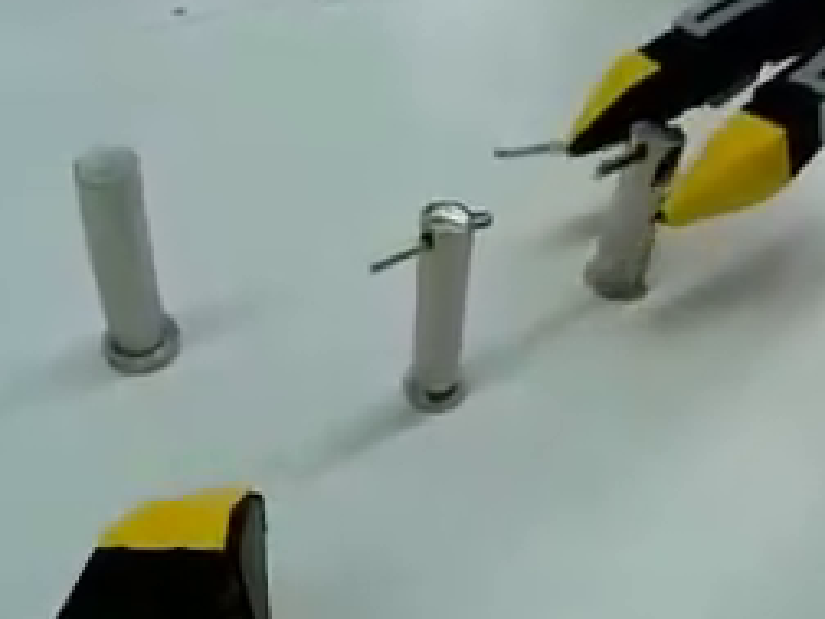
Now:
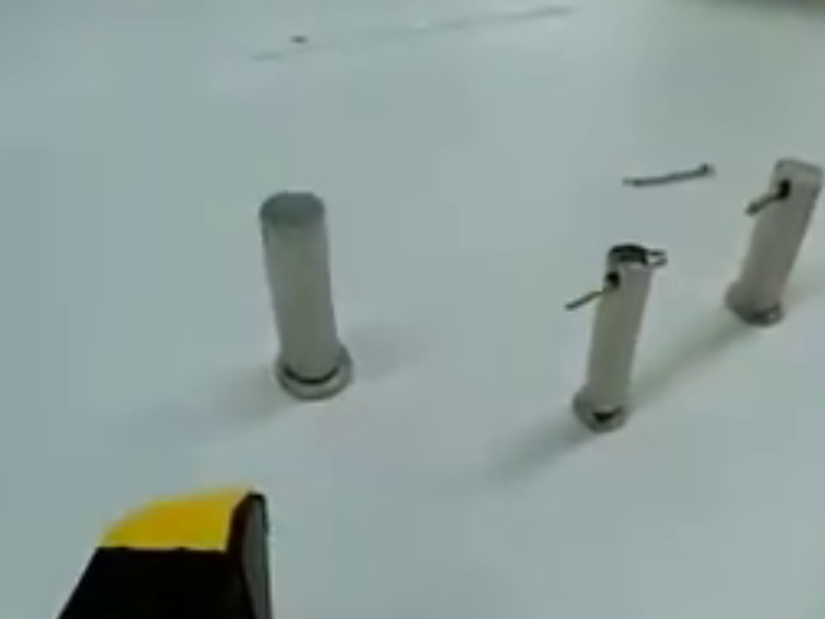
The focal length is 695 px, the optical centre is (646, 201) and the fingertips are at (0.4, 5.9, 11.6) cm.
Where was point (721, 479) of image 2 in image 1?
[568, 466]
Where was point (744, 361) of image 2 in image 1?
[602, 338]
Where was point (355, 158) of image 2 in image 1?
[216, 130]
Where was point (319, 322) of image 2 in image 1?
[140, 292]
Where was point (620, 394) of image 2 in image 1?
[453, 371]
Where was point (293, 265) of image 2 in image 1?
[109, 230]
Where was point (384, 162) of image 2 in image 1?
[245, 133]
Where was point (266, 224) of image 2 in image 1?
[81, 186]
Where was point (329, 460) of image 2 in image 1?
[151, 437]
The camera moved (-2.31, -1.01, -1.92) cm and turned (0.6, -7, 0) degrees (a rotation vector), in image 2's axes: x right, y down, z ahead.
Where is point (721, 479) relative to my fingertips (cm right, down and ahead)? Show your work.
In image 1: (568, 466)
Lens distortion: too large to triangulate
Depth by eye ≈ 20.3 cm
Right of the camera ≈ 2.3 cm
Down from the camera ≈ 8.6 cm
Offset = (right, down, depth) − fingertips = (2.3, 8.6, 20.3) − (0.4, 5.9, 11.6) = (1.9, 2.7, 8.7) cm
Is that point where the fingertips would close? no
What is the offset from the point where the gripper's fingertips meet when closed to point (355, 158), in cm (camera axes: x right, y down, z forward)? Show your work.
In image 1: (216, 130)
Lens distortion: too large to triangulate
Depth by eye ≈ 32.3 cm
Right of the camera ≈ -14.4 cm
Down from the camera ≈ -2.1 cm
Offset = (right, down, depth) − fingertips = (-14.4, -2.1, 32.3) − (0.4, 5.9, 11.6) = (-14.8, -8.0, 20.7) cm
Is that point where the fingertips would close? no
